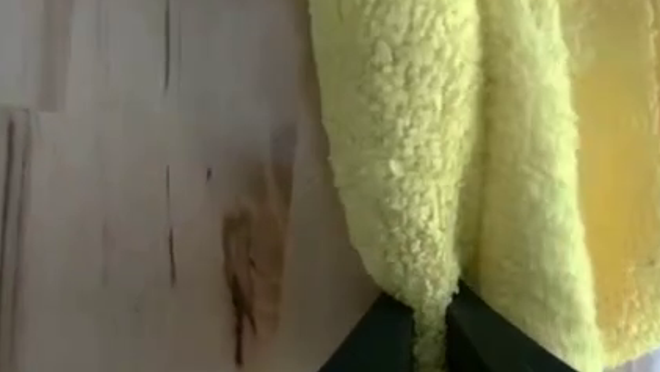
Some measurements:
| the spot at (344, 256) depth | 10.0cm |
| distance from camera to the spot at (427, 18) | 9.7cm |
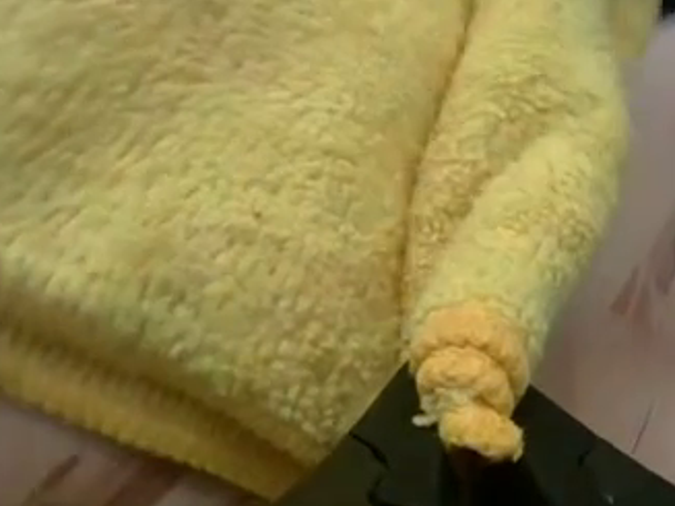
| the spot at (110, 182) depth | 9.1cm |
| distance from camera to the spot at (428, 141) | 11.7cm |
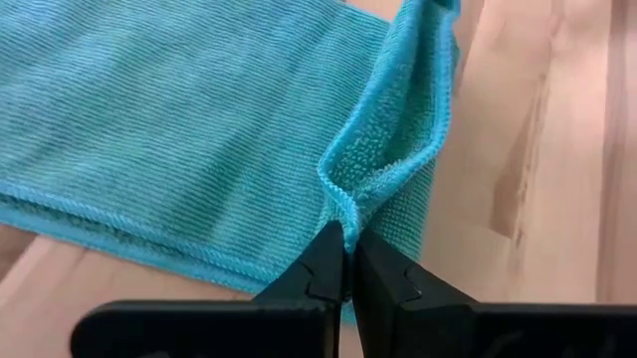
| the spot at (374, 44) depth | 16.3cm |
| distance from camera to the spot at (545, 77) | 17.4cm |
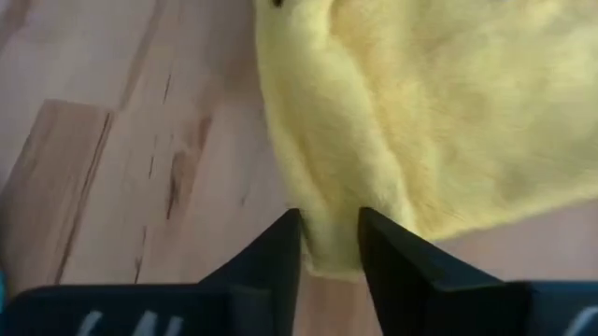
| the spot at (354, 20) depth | 14.2cm |
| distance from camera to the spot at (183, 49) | 16.1cm |
